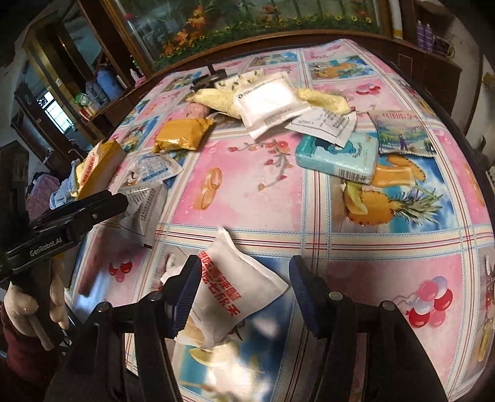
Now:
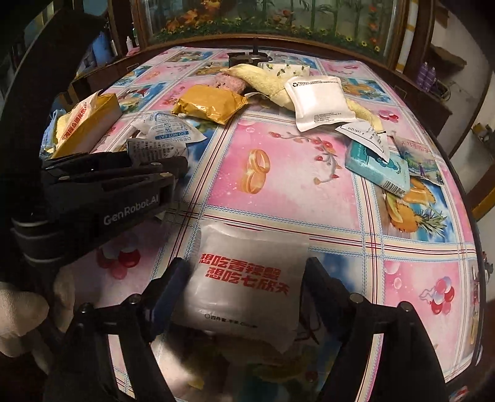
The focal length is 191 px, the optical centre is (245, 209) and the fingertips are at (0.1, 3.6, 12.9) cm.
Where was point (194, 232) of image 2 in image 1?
[162, 246]
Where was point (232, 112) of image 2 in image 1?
[200, 136]
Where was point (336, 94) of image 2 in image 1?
[281, 90]
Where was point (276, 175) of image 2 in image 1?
[225, 189]
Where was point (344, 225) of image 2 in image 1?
[282, 227]
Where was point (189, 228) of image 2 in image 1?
[159, 242]
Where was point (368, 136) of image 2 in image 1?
[319, 124]
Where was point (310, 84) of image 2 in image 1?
[254, 90]
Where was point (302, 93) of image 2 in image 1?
[248, 102]
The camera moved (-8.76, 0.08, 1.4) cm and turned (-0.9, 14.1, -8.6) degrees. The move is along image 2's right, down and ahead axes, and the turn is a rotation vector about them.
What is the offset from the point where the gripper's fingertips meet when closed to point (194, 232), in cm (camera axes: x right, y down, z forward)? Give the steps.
In image 1: (162, 246)
Lens distortion: too large to triangulate
Depth by eye ~ 13.2 cm
Right of the camera = (x - centre x) * depth / focal length = (194 - 245) * 13.2 / 191 = -3.5 cm
Down from the camera = (y - centre y) * depth / focal length = (232 - 209) * 13.2 / 191 = 1.6 cm
From the fingertips = (right, down, depth) - fingertips = (-3.5, 1.6, 13.2) - (0.1, 3.6, 12.9) = (-3.6, -2.0, 0.3) cm
Between the fingers? no
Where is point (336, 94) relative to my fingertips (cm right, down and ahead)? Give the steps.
In image 1: (281, 90)
Lens distortion: too large to triangulate
Depth by eye ~ 16.9 cm
Right of the camera ~ 10.4 cm
Down from the camera ~ -13.1 cm
From the fingertips = (right, down, depth) - fingertips = (10.4, -13.1, 16.9) - (0.1, 3.6, 12.9) = (10.3, -16.7, 4.0) cm
Between the fingers? no
